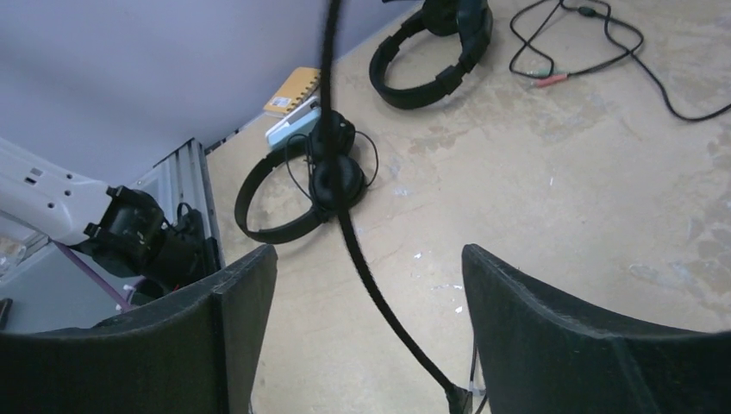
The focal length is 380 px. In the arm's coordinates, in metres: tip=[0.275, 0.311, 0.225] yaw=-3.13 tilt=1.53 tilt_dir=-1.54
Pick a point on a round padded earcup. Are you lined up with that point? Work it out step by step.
Round padded earcup: pixel (351, 172)
Spot straight below the gripper: (478, 372)
Gap right in the picture ≈ -0.102 m
Gap up in the picture ≈ 0.221 m
Picture right, in the arm's axes = (cos(yaw), sin(yaw)) = (cos(-3.13), sin(-3.13)) = (-1.000, -0.012)
Picture up, in the arm's axes = (-sin(yaw), cos(yaw)) = (0.012, -1.000)
Move = gap right * picture right + gap up * picture up = -0.102 * (-1.000, -0.012) + 0.221 * (0.012, -1.000) = (0.105, -0.220) m
Goal = tip + move = (0.275, 0.311) + (0.105, -0.220) = (0.380, 0.091) m
Length of the move = sqrt(0.105^2 + (-0.220)^2) = 0.244 m
Lined up (within 0.02 m)? 0.244 >= 0.02, so no
